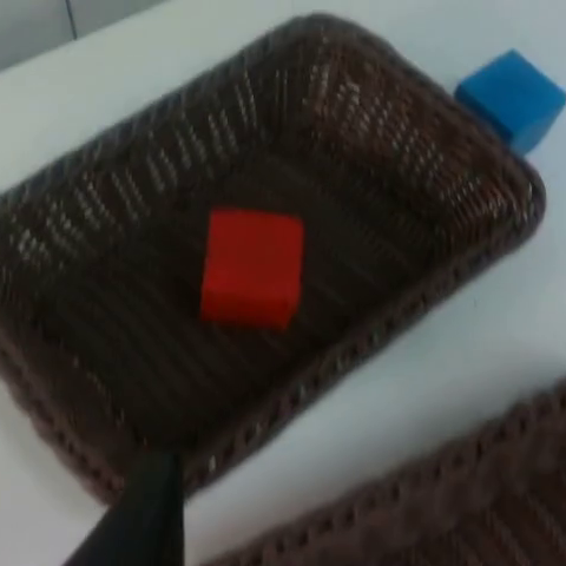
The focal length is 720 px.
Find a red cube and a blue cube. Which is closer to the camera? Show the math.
Red cube: at (255, 248), depth ≈ 37.4 cm
Blue cube: at (507, 93), depth ≈ 44.2 cm
Compare the depths: 37.4 < 44.2
Closer to the camera: red cube
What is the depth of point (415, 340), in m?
0.43
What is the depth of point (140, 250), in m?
0.43
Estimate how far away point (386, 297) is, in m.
0.42
